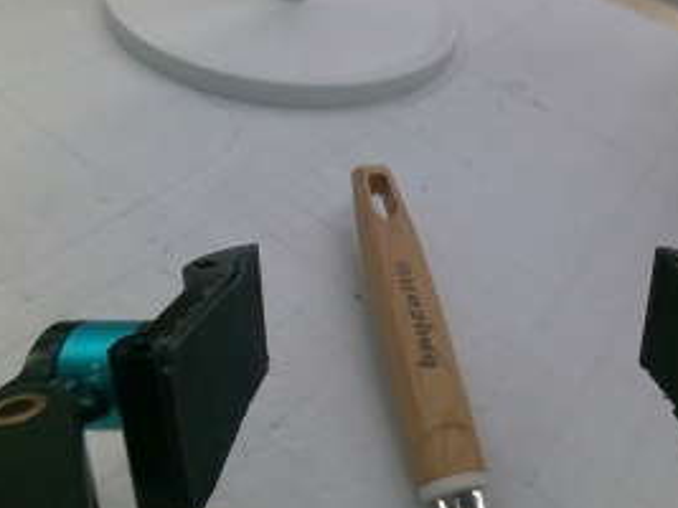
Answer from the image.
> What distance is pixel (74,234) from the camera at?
In this image, the depth of pixel (74,234) is roughly 8.5 inches.
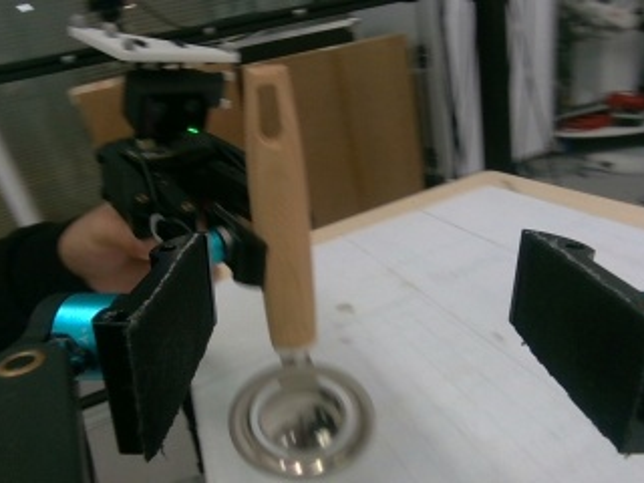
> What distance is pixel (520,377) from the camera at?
In this image, the depth of pixel (520,377) is roughly 13.1 inches.
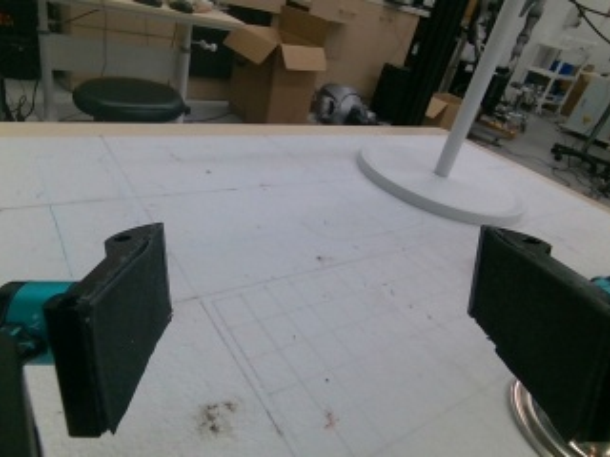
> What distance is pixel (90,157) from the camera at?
In this image, the depth of pixel (90,157) is roughly 14.7 inches.
